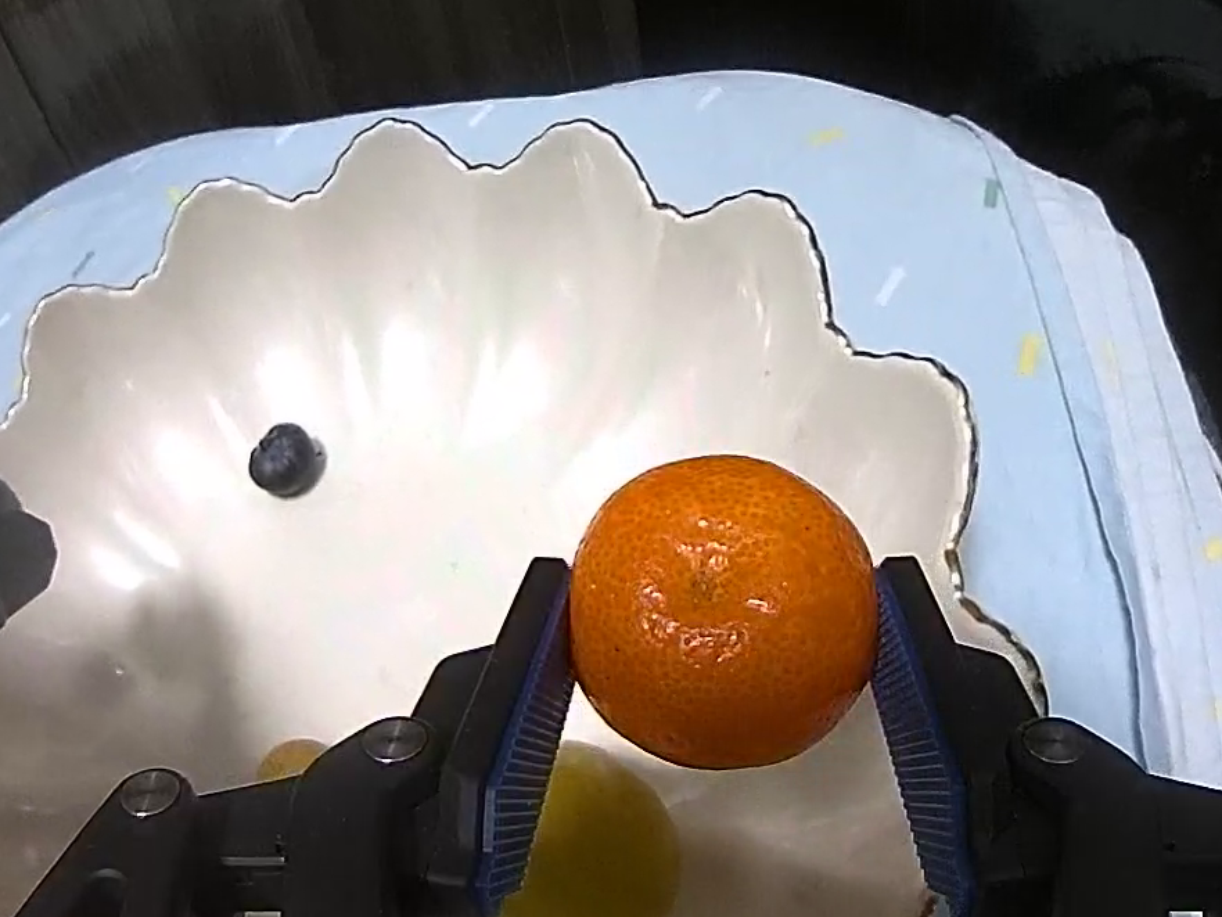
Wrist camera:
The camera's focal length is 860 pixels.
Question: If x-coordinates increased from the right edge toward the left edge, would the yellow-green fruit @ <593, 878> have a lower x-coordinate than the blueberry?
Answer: Yes

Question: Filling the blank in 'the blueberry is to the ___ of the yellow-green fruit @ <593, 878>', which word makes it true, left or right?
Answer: Left

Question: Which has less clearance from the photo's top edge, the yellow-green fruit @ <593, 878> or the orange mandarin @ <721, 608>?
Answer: The orange mandarin

